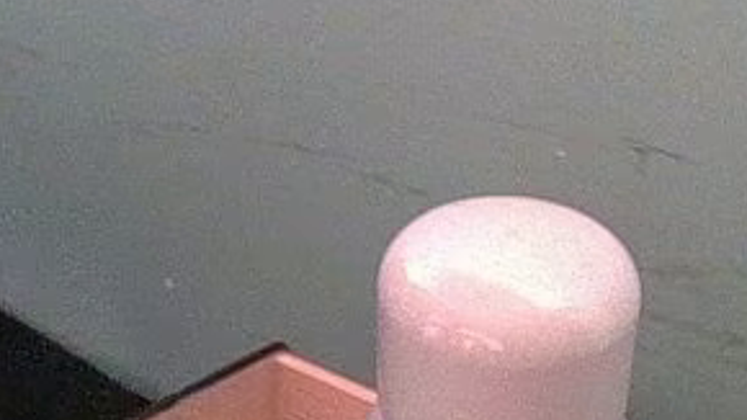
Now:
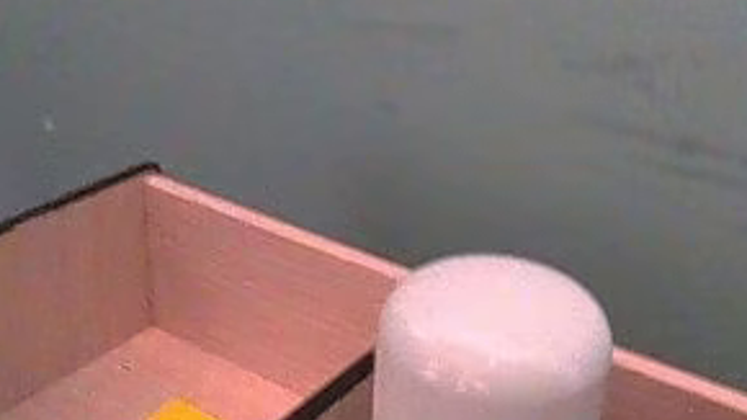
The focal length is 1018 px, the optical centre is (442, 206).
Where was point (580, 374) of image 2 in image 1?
moved
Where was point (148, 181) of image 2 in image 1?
[279, 359]
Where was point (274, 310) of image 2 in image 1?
out of view
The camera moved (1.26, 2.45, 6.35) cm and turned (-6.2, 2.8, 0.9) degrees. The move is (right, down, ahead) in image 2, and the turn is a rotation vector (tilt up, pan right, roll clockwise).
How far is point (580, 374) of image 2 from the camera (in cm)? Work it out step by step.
Same point in image 1: it moved, so can't triangulate
Depth ≈ 14.4 cm
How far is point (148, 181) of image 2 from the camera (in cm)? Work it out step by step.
Same point in image 1: (279, 359)
Lens distortion: small
Corrected for the turn = (279, 359) rotated by (6.2, -2.8, -0.9) degrees = (231, 251)
Disparity in x = 231 - 148 = 83 px
Pixels from centre = 231 - 442 = -211 px
Depth = (focal length × move right - pixels from centre × move ahead) / disparity = (1018 × 1.26 - (-211) × 6.35) / 83 = (1282.68 - (-1339.85)) / 83 = 2622.53 / 83 = 31.6 cm
